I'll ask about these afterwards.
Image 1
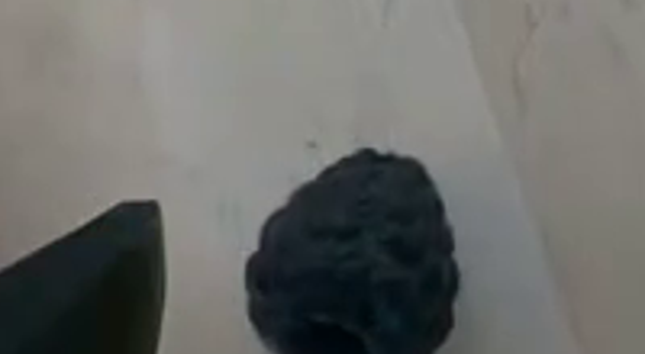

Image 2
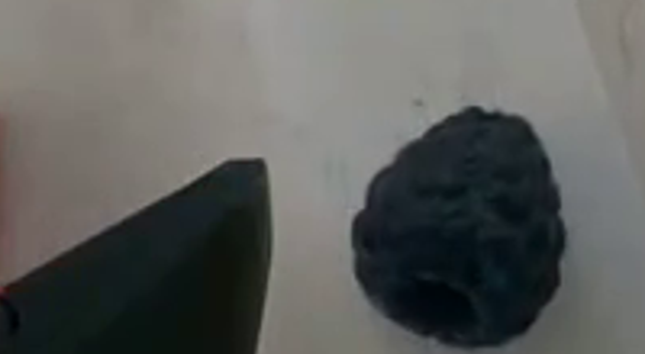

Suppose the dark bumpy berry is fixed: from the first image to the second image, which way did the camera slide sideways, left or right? left
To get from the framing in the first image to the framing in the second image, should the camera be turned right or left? left
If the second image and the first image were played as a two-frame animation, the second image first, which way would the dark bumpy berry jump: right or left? left
